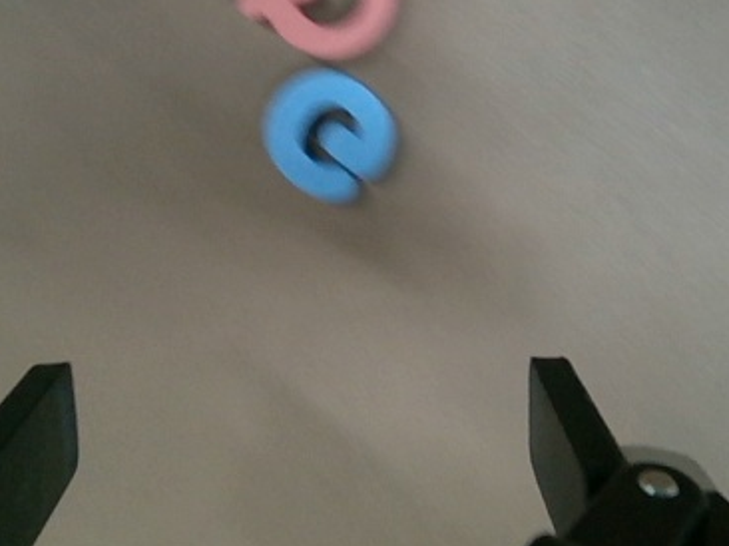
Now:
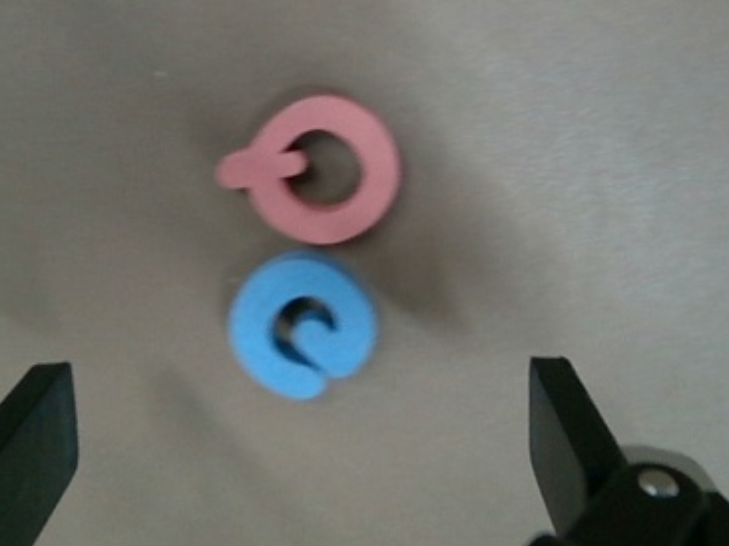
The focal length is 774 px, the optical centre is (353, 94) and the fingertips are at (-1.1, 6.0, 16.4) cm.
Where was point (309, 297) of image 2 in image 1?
[331, 111]
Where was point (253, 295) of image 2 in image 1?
[281, 110]
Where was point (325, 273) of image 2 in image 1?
[343, 85]
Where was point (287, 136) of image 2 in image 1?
out of view
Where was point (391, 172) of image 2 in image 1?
out of view
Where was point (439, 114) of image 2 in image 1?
out of view
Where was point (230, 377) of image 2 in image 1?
[273, 191]
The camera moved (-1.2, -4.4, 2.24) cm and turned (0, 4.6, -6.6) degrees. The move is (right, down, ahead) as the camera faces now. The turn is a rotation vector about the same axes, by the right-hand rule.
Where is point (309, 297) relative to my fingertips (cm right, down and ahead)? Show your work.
In image 1: (331, 111)
Lens distortion: small
Without the rotation = (331, 111) rotated by (0, -4.6, 6.6) degrees = (267, 105)
Shift in y = 105 - 297 = -192 px
Pixels from centre = 105 - 94 = 11 px
Depth = (focal length * move down - pixels from centre * move ahead) / shift = (774 * (-4.4) - 11 * 2.24) / (-192) = (-3405.6 - 24.64) / (-192) = -3430.24 / (-192) = 17.9 cm
Right of the camera = (x - centre x) * depth / focal length = (309 - 353) * 17.9 / 774 = -1.0 cm
Down from the camera = (y - centre y) * depth / focal length = (297 - 94) * 17.9 / 774 = 4.7 cm
From the fingertips = (right, down, depth) - fingertips = (-1.0, 4.7, 17.9) - (-1.1, 6.0, 16.4) = (0.1, -1.3, 1.5) cm
Between the fingers? no
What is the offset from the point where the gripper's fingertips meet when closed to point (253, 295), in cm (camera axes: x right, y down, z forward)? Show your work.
In image 1: (281, 110)
Lens distortion: small
Without the rotation = (281, 110) rotated by (0, -4.6, 6.6) degrees = (216, 98)
Shift in y = 98 - 295 = -197 px
Pixels from centre = 98 - 94 = 4 px
Depth = (focal length * move down - pixels from centre * move ahead) / shift = (774 * (-4.4) - 4 * 2.24) / (-197) = (-3405.6 - 8.96) / (-197) = -3414.56 / (-197) = 17.3 cm
Right of the camera = (x - centre x) * depth / focal length = (253 - 353) * 17.3 / 774 = -2.2 cm
Down from the camera = (y - centre y) * depth / focal length = (295 - 94) * 17.3 / 774 = 4.5 cm
From the fingertips = (right, down, depth) - fingertips = (-2.2, 4.5, 17.3) - (-1.1, 6.0, 16.4) = (-1.1, -1.5, 0.9) cm
Between the fingers? maybe
